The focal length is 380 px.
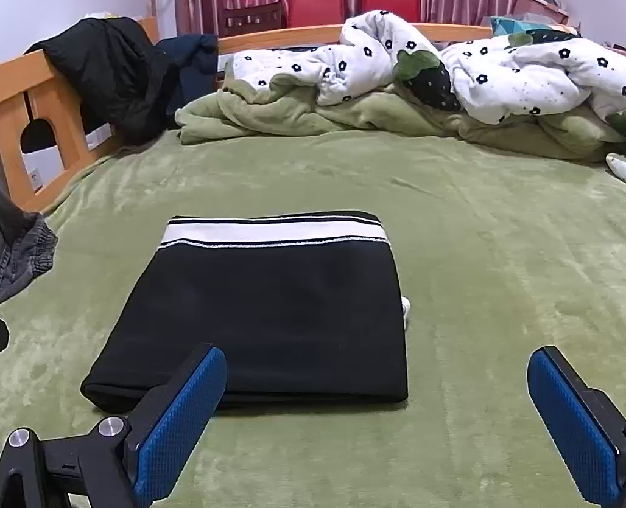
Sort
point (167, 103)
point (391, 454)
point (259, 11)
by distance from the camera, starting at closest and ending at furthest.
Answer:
point (391, 454) → point (167, 103) → point (259, 11)

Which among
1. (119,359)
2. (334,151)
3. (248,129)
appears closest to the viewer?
(119,359)

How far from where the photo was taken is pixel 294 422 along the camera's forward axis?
1.040 feet

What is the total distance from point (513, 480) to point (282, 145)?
817 millimetres

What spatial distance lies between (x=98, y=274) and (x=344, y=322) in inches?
16.78

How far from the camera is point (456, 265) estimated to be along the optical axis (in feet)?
1.523

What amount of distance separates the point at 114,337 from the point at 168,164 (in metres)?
0.619

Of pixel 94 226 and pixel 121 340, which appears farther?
pixel 94 226

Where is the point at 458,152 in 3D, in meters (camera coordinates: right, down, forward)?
(0.313, -0.223, 0.755)

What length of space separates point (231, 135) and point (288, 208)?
1.488 feet

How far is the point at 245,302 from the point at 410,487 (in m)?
0.248

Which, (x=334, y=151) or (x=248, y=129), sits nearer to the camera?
(x=334, y=151)

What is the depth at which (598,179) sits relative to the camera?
612mm

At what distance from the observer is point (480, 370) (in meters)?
0.333

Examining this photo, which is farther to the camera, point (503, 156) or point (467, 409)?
point (503, 156)

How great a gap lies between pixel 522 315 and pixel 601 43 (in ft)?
6.477

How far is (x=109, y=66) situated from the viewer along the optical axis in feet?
2.739

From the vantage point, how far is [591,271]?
0.407 metres

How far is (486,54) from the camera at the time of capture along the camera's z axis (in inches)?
30.04

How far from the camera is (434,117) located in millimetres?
825

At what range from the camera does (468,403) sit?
0.306 metres

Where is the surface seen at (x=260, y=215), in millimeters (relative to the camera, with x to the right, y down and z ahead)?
(-87, -63, 620)

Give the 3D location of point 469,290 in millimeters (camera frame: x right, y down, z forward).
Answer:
(187, 45, 424)
